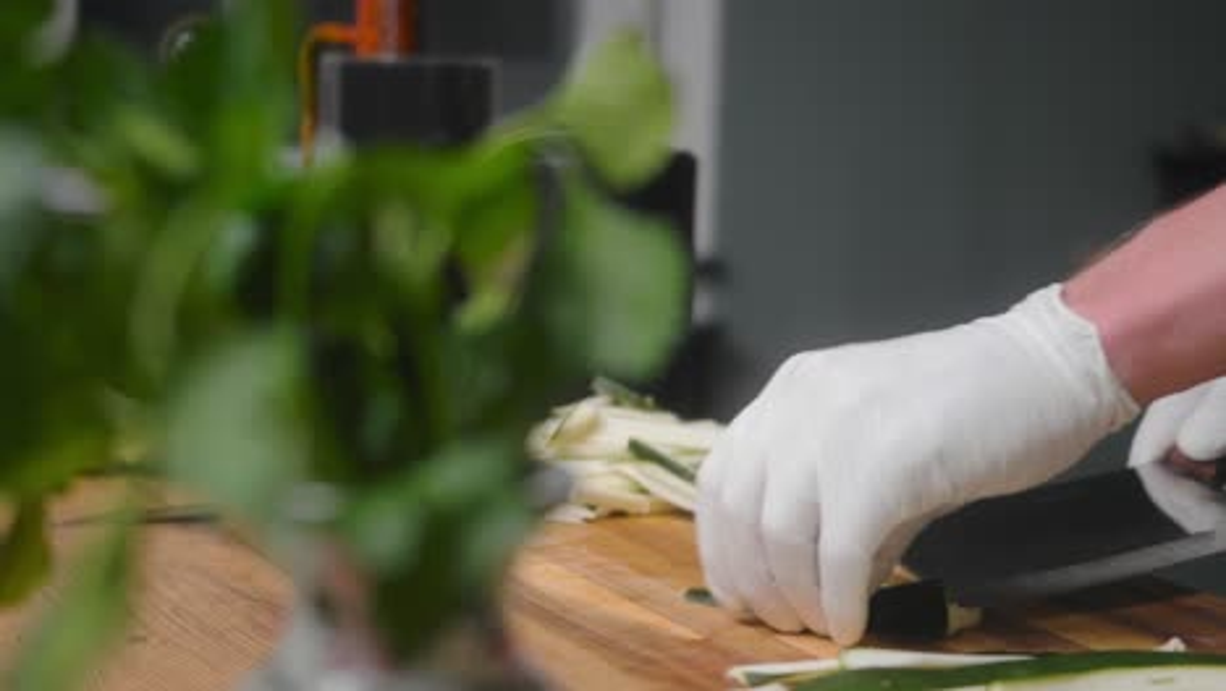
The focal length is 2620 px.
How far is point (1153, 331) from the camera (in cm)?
104.5
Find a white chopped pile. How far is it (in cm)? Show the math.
Position in the image: (622, 454)
Edges: (530, 446), (700, 461)
Size in the image = √((700 - 530)² + (461 - 446)²) = 171 px
True size ≈ 7.7 cm
Depth = focal length × true size / size in the image = 2620 × 7.7 / 171 = 118.0 cm
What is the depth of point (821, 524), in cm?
99.9
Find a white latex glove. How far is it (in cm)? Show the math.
Position in the image: (891, 454)
Edges: (703, 564), (1096, 338)
Size in the image = √((1096 - 703)² + (564 - 338)²) = 453 px
True size ≈ 17.5 cm
Depth = focal length × true size / size in the image = 2620 × 17.5 / 453 = 101.2 cm
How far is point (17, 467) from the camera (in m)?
0.59
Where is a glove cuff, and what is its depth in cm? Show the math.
Position in the image: (1077, 354)
Edges: (1030, 294), (1127, 422)
Size in the image = √((1127 - 1030)² + (422 - 294)²) = 161 px
True size ≈ 6.4 cm
Depth = focal length × true size / size in the image = 2620 × 6.4 / 161 = 104.1 cm
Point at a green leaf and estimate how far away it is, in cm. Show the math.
Position in the image: (242, 425)
Edges: (226, 506), (258, 331)
Size in the image = √((258 - 226)² + (506 - 331)²) = 178 px
True size ≈ 3.8 cm
Depth = focal length × true size / size in the image = 2620 × 3.8 / 178 = 55.9 cm
